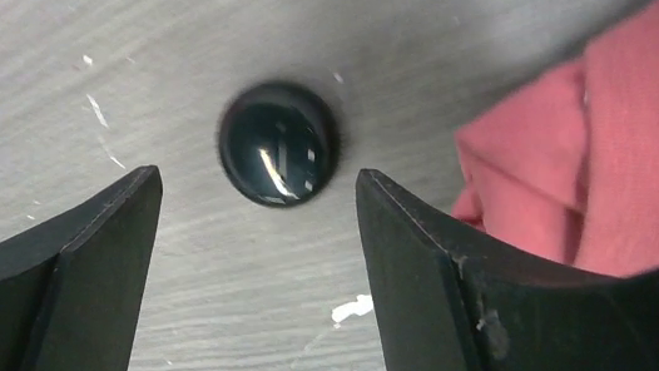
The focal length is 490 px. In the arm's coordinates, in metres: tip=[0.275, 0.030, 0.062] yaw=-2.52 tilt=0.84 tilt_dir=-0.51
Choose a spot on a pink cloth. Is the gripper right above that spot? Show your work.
Pink cloth: at (566, 163)
Going straight down, the gripper lands at: (293, 159)
Error right in the picture ≈ 0.083 m
Error up in the picture ≈ 0.009 m
Picture right, in the arm's axes = (cos(yaw), sin(yaw)) = (cos(-2.52), sin(-2.52)) = (-0.813, -0.582)
Picture up, in the arm's axes = (-sin(yaw), cos(yaw)) = (0.582, -0.813)
Move = error right × picture right + error up × picture up = 0.083 × (-0.813, -0.582) + 0.009 × (0.582, -0.813) = (-0.062, -0.056) m
Target = tip + move = (0.275, 0.030) + (-0.062, -0.056) = (0.213, -0.026) m
Distance to move = √((-0.062)² + (-0.056)²) = 0.084 m
Lined up (within 0.02 m)? 0.084 ≥ 0.02, so no
